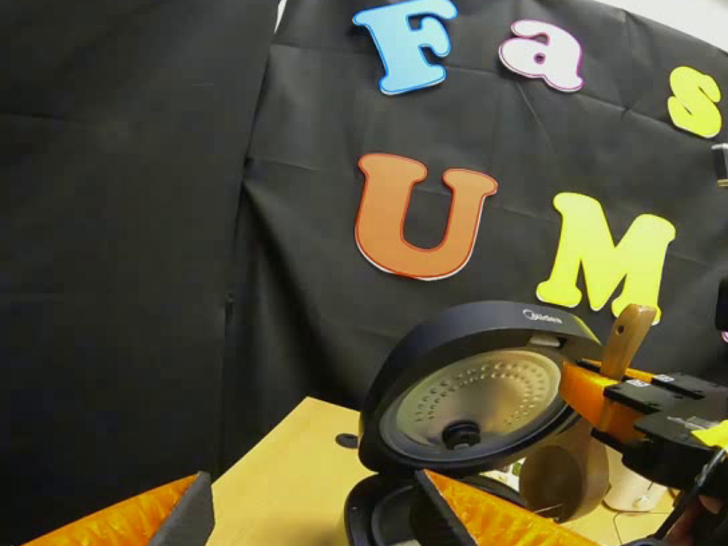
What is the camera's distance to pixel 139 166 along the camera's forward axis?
2.297 ft

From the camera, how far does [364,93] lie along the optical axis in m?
0.944

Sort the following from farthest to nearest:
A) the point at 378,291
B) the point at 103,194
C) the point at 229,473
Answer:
the point at 378,291
the point at 103,194
the point at 229,473

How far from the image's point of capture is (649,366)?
839 mm

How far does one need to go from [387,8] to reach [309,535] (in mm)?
1251

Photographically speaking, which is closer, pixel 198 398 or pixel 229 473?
pixel 229 473

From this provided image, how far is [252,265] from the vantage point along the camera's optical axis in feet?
3.164

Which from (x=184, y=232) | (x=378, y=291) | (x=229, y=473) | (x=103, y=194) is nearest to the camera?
(x=229, y=473)

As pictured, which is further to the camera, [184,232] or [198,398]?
[198,398]

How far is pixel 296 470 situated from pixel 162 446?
1.602 ft

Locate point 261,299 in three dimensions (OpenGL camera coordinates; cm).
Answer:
(-23.6, -6.7, -96.3)

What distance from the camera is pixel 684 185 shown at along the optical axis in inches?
32.12

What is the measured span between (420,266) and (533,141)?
43.0 centimetres

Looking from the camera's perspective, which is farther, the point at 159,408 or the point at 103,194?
the point at 159,408

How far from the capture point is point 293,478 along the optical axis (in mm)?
546

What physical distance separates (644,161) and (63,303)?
1.281 meters

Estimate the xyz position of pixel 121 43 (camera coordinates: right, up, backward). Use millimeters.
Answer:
(-423, 485, -574)

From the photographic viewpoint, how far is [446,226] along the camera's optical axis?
3.036 ft

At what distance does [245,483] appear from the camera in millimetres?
502

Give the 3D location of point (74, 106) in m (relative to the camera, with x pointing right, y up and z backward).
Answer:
(-0.473, 0.330, -0.542)

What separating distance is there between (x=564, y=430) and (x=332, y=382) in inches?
25.21

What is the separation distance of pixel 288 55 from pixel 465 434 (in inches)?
40.40

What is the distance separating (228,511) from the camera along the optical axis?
1.420 feet
